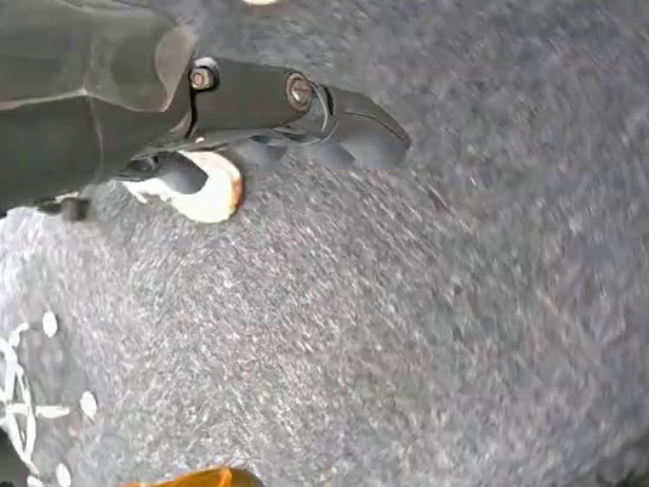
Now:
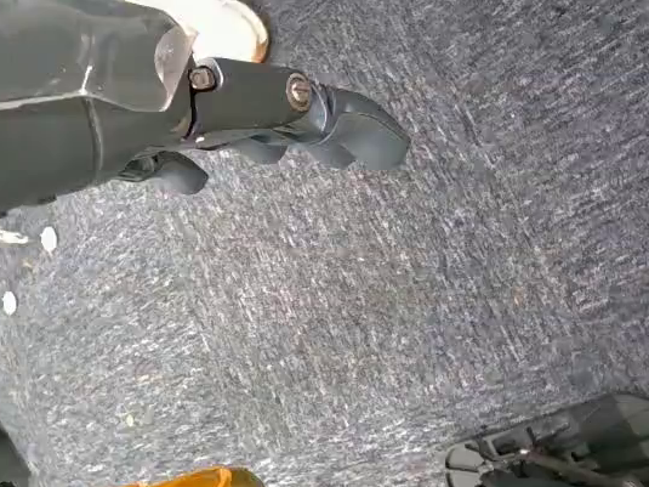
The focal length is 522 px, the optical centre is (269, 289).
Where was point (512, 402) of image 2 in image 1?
[572, 452]
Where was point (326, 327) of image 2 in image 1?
[366, 422]
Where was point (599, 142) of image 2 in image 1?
[560, 183]
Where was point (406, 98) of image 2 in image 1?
[375, 193]
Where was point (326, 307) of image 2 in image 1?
[360, 403]
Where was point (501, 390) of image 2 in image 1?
[557, 442]
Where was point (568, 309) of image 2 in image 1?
[591, 342]
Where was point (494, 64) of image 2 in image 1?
[442, 143]
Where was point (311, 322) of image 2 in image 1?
[350, 421]
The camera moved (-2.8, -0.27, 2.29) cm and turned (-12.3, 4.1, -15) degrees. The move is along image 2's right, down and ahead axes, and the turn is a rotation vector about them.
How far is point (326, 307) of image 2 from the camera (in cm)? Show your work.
In image 1: (360, 403)
Lens distortion: small
With the camera's turn undone = (360, 403) rotated by (12.3, -4.1, 15) degrees = (303, 304)
Parallax in x = 303 - 326 = -23 px
Pixels from centre = 303 - 269 = 34 px
Depth = (focal length · move right - pixels from centre · move ahead) / parallax = (522 · (-2.8) - 34 · 2.29) / (-23) = (-1461.6 - 77.86) / (-23) = -1539.46 / (-23) = 66.9 cm
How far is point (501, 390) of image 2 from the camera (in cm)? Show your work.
In image 1: (557, 442)
Lens distortion: small
With the camera's turn undone = (557, 442) rotated by (12.3, -4.1, 15) degrees = (467, 382)
Parallax in x = 467 - 501 = -34 px
Pixels from centre = 467 - 269 = 198 px
Depth = (focal length · move right - pixels from centre · move ahead) / parallax = (522 · (-2.8) - 198 · 2.29) / (-34) = (-1461.6 - 453.42) / (-34) = -1915.02 / (-34) = 56.3 cm
